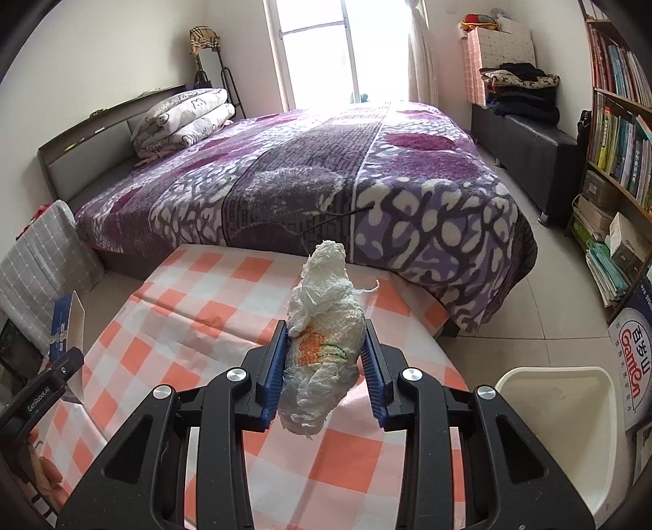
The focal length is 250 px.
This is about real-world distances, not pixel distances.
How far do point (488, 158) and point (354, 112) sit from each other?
41.97 inches

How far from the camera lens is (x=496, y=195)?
0.328 m

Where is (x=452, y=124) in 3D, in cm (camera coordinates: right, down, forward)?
(48.0, -53.7, 75.7)

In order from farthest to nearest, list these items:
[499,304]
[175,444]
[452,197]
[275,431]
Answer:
1. [499,304]
2. [452,197]
3. [275,431]
4. [175,444]

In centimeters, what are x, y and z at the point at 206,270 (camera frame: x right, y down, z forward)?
(-21.5, 0.7, 41.7)

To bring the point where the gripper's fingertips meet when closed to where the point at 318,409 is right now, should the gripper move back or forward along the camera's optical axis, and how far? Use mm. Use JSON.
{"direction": "back", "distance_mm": 41}

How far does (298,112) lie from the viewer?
1.402 meters

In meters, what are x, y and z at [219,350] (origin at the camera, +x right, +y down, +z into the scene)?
(-0.135, 0.106, 0.285)

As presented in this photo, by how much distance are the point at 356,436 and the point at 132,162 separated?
2.058m

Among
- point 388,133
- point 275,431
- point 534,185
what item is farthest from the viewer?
point 534,185

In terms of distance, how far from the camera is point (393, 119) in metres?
0.817

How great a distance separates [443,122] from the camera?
755 millimetres

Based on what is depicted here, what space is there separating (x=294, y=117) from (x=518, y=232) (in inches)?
50.29

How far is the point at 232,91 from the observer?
6.700ft

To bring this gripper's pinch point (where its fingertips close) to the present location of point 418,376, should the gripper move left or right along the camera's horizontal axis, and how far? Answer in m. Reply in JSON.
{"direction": "right", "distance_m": 0.029}

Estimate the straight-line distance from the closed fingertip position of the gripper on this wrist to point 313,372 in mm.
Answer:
37

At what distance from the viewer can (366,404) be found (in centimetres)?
21.8

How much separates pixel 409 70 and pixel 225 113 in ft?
4.991

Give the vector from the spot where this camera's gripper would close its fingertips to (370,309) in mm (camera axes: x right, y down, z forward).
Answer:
(56, 18, 187)

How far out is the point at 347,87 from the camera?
1955 millimetres

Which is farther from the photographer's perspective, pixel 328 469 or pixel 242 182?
pixel 242 182

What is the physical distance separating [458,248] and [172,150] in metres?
1.681

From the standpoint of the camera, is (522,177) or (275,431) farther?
(522,177)

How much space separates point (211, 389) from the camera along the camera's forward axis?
0.212 ft

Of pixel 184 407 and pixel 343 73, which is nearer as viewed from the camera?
pixel 184 407

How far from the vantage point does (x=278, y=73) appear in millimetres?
1901

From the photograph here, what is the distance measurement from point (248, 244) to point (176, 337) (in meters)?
0.224
